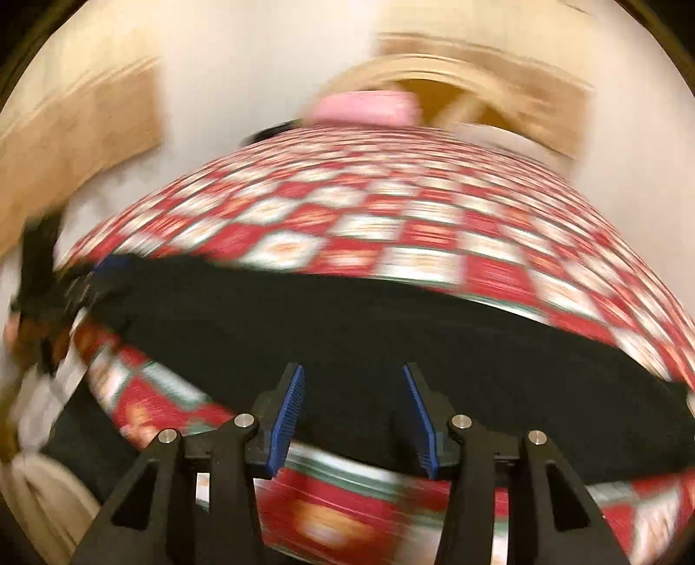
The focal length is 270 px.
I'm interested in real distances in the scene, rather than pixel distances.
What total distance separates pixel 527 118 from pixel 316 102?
151.9 cm

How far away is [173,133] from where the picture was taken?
1203 mm

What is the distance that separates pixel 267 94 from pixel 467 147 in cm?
170.4

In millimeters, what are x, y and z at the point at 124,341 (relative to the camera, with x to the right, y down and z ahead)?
(-255, 49, 221)

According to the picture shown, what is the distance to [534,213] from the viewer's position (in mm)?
491

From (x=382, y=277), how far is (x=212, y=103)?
2039 millimetres

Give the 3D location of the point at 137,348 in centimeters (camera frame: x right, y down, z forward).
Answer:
(-22.5, 5.2, 21.4)

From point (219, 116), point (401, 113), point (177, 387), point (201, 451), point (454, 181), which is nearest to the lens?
point (201, 451)

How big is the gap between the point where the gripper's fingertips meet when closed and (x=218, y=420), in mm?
127

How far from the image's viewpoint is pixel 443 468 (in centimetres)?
6.1

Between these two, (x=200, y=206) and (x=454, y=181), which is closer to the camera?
(x=200, y=206)

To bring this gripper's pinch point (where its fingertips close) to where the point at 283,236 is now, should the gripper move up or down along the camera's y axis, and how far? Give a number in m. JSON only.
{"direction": "up", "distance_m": 0.128}

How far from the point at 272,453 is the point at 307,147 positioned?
95.6 cm

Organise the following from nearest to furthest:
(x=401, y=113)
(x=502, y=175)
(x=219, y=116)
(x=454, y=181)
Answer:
(x=454, y=181), (x=502, y=175), (x=401, y=113), (x=219, y=116)

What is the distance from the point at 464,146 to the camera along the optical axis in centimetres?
100.6

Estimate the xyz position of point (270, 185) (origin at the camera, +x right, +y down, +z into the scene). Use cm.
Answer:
(-17.7, -25.1, 53.9)

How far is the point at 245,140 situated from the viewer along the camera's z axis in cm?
183.4

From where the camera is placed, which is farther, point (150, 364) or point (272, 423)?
point (150, 364)

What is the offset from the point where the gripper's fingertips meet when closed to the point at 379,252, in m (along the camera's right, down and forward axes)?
(0.036, -0.095, 0.205)

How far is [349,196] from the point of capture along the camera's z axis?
1.591 feet

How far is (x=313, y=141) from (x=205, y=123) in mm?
1186

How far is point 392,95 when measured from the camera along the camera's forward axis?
126.9 cm

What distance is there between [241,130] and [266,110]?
0.28 m

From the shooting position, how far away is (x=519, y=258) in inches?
12.06

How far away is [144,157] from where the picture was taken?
1.08 meters

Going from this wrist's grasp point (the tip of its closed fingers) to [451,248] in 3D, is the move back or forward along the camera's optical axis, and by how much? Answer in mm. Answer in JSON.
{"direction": "forward", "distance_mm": 200}
